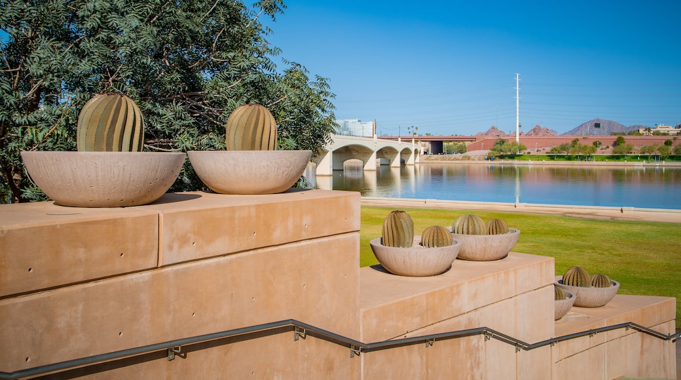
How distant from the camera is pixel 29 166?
13.2ft

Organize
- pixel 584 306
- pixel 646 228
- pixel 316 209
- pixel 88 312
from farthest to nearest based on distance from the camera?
pixel 646 228 → pixel 584 306 → pixel 316 209 → pixel 88 312

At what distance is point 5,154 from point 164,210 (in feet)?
19.3

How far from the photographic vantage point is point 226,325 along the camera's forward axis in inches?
165

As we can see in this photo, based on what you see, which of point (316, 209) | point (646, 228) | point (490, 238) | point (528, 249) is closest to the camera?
point (316, 209)

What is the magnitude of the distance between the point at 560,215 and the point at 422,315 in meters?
21.0

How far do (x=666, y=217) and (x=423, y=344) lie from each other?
2234 centimetres

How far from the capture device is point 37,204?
4.32 meters

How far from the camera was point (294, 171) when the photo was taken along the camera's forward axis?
541cm

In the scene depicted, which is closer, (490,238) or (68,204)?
(68,204)

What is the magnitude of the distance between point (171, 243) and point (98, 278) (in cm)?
56

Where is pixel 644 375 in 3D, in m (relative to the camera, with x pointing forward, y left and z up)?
(10.12, -5.71, -3.48)

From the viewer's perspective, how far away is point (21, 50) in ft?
29.5

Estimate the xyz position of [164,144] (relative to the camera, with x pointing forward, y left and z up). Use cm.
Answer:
(986, 323, 83)

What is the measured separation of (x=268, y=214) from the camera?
14.8 feet

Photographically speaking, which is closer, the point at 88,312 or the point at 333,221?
the point at 88,312

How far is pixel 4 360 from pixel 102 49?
253 inches

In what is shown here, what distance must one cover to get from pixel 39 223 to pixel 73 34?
7.75 metres

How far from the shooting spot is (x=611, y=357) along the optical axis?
9.40 m

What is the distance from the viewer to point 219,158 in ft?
16.7

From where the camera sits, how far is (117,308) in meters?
3.52

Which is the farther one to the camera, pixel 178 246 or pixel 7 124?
pixel 7 124

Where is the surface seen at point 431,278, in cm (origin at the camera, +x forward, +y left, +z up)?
(715, -121, -118)
